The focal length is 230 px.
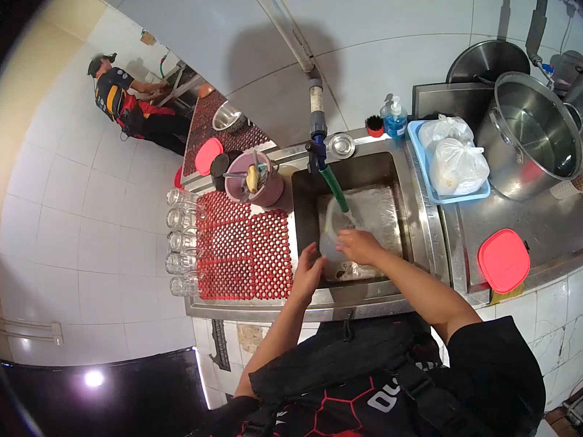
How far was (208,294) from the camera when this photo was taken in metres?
0.822

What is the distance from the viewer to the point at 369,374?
21.0 centimetres

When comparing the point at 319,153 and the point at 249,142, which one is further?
the point at 249,142

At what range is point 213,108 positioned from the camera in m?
1.093

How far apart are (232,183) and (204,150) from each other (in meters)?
0.411

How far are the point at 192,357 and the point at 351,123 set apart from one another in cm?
235.3

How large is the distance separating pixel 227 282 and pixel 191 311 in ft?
0.825

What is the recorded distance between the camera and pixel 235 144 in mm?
932

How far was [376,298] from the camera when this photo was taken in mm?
575

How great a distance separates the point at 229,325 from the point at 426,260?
1783 mm

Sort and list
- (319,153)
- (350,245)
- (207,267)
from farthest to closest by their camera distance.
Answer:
1. (207,267)
2. (350,245)
3. (319,153)

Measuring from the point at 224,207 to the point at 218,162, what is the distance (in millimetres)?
187

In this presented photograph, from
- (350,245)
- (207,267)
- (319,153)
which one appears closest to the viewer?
(319,153)

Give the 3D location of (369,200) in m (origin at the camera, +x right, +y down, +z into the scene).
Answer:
(0.323, -0.076, 0.894)

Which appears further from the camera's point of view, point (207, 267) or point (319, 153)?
point (207, 267)

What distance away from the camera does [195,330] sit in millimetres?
1985

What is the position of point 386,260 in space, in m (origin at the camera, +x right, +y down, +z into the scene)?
(0.218, 0.096, 0.480)

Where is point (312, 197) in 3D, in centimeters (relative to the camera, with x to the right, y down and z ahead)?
(9.2, -9.4, 97.6)

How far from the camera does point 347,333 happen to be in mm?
268

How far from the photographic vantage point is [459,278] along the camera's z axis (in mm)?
454

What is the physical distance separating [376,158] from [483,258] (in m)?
0.608

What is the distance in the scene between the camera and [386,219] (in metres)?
0.857
